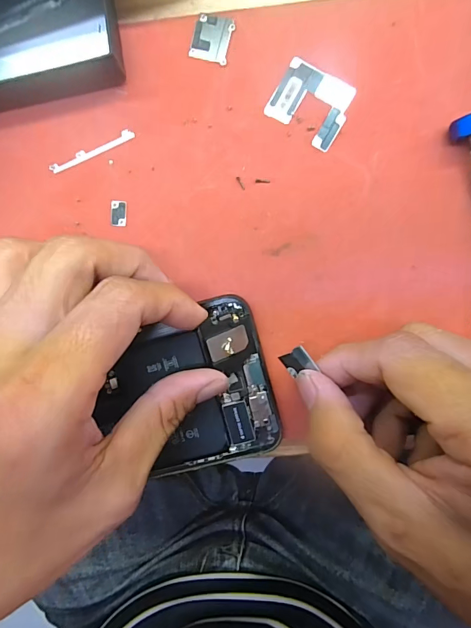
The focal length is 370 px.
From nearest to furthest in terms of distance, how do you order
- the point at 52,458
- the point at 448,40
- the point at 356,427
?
the point at 52,458 → the point at 356,427 → the point at 448,40

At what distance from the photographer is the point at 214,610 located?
295 mm

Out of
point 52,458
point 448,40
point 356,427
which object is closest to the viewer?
point 52,458

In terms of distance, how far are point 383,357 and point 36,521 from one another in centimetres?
11.8

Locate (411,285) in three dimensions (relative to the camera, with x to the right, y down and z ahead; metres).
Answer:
(0.081, -0.013, 0.171)

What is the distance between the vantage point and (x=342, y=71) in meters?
0.162

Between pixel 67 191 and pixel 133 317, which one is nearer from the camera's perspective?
pixel 133 317

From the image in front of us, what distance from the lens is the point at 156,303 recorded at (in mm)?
131

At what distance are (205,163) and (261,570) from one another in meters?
0.331

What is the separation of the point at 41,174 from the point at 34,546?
0.153 m

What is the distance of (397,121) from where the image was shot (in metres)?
0.163

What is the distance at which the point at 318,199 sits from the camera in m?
0.169

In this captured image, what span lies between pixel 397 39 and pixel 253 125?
0.069 meters

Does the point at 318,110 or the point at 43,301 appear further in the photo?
the point at 318,110

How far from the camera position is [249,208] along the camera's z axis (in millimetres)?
173

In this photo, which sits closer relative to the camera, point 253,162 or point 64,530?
point 64,530

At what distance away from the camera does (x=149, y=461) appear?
0.456ft

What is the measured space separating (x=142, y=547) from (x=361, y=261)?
34.0 centimetres

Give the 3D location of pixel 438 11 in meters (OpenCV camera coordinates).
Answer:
(0.085, -0.127, 0.156)

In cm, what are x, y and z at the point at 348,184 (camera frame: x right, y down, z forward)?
(5.1, -5.8, 16.8)

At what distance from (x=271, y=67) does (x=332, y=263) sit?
91 millimetres

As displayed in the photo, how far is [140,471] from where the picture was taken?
0.135 m

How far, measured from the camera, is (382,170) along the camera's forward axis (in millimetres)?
166
